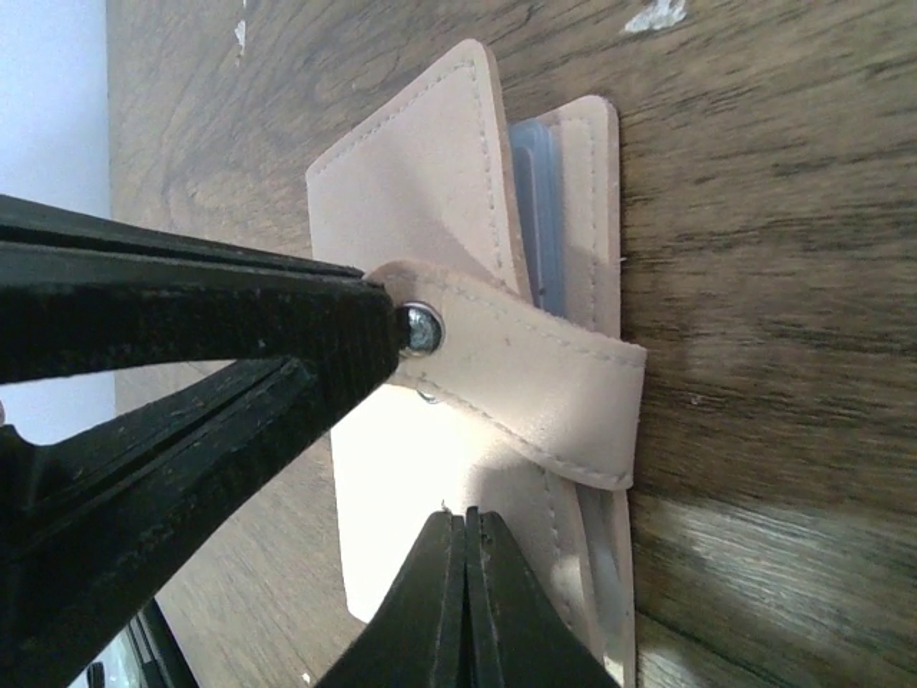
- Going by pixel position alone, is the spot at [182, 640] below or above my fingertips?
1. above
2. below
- 2
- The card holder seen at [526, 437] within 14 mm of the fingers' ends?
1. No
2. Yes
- 1
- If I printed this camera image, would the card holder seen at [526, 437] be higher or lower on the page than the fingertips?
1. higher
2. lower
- 1
